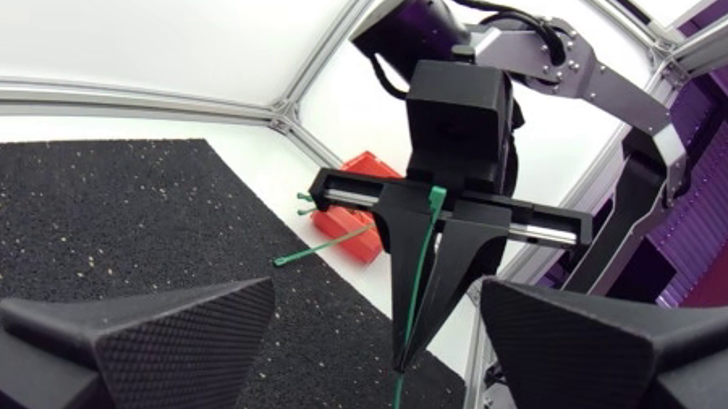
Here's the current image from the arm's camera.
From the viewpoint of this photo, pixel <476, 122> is sixteen centimetres away.
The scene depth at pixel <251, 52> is seventy-two centimetres.
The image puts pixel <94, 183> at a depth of thirty-four centimetres.
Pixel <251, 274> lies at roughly forty-two centimetres from the camera.
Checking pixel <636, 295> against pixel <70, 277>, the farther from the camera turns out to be pixel <636, 295>.
